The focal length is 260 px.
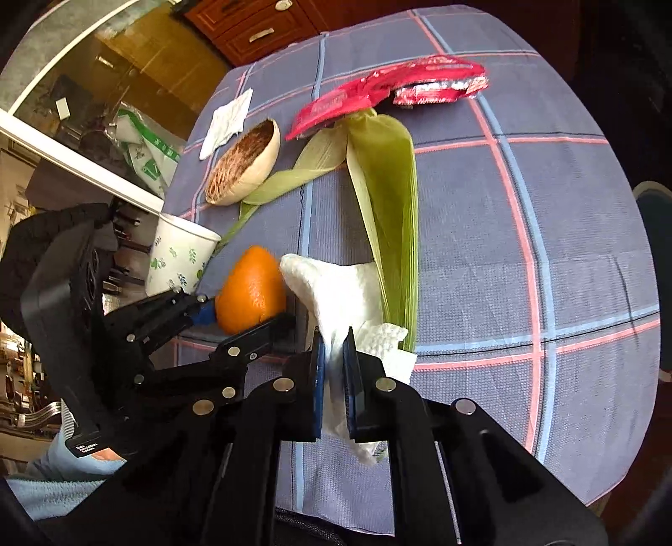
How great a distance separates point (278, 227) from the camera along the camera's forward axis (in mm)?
215

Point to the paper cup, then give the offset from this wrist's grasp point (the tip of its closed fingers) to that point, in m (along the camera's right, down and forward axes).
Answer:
(180, 256), offset (-0.140, -0.051, 0.077)

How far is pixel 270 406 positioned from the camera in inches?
2.53

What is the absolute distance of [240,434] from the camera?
0.171 feet

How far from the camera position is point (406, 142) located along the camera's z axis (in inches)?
6.19

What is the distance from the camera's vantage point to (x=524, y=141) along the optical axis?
14.4cm

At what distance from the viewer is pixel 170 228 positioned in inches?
7.78

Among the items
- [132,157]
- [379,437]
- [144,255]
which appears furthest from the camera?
[144,255]

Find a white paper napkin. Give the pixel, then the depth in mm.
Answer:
[336, 294], 132 mm

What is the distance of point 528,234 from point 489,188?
4.2 centimetres

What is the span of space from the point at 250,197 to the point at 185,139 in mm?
906

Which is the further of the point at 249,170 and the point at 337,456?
the point at 249,170

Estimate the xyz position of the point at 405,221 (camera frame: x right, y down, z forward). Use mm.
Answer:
(45, -31, 154)

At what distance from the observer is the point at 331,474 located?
0.464 ft

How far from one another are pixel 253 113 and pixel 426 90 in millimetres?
247

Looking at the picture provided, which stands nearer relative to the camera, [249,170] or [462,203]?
[462,203]

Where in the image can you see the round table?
[566,209]

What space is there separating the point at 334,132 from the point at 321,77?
0.141 metres

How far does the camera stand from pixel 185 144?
0.814 metres

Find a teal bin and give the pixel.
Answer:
(655, 219)

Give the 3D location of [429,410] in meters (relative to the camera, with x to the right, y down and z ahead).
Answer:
(0.029, 0.041, 0.065)
